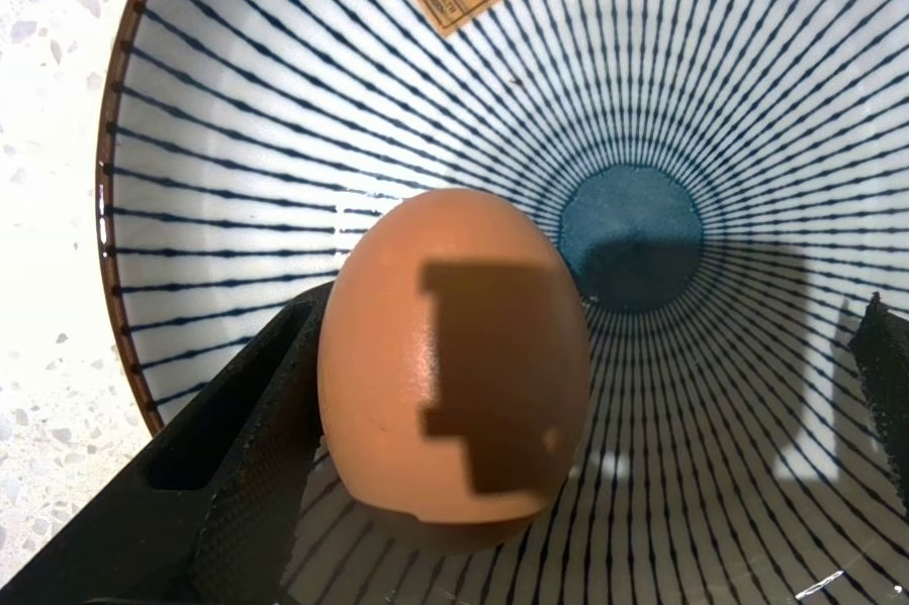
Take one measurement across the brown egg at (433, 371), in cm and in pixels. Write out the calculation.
True size: about 4.0 cm
Opposite edges: (317, 371), (588, 371)
Size in the image = 588 - 317 = 271 px
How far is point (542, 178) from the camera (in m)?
0.13
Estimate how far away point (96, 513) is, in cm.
7.3
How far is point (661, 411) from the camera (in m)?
0.14
